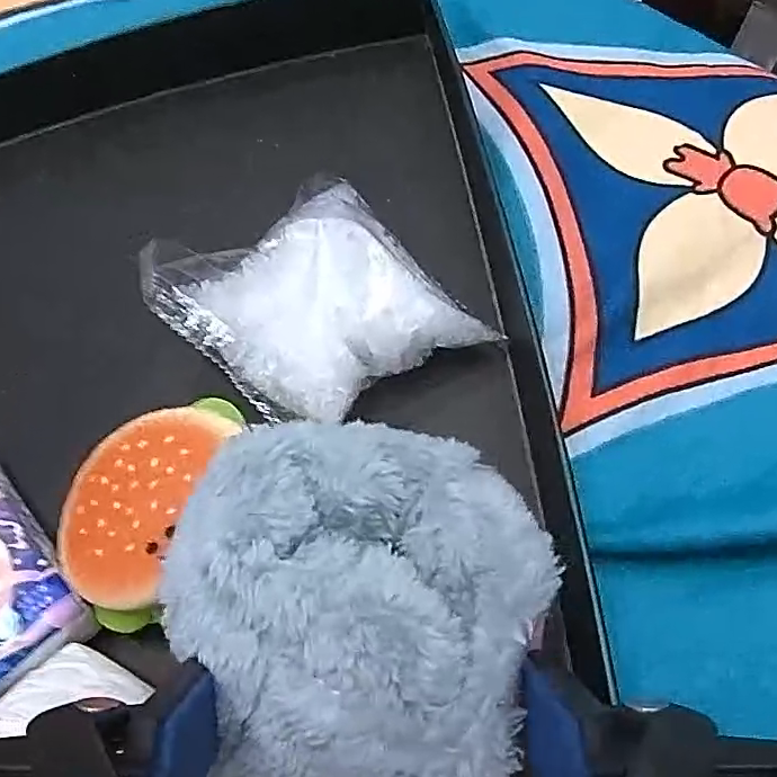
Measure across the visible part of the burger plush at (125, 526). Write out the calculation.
Real size ≈ 5.3 cm
Endpoints: (90, 605), (180, 407)
Size in the image = √((180 − 90)² + (605 − 407)²) = 217 px
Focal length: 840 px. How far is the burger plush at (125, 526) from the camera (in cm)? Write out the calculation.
Distance from the camera = focal length × real size ÷ size in the image = 840 × 5.3 ÷ 217 = 20.5 cm
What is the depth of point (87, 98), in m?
0.295
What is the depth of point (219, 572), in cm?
12.9
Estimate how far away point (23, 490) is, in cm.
23.3
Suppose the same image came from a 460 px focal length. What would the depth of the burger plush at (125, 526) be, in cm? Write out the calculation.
Distance from the camera = focal length × real size ÷ size in the image = 460 × 5.3 ÷ 217 = 11.2 cm
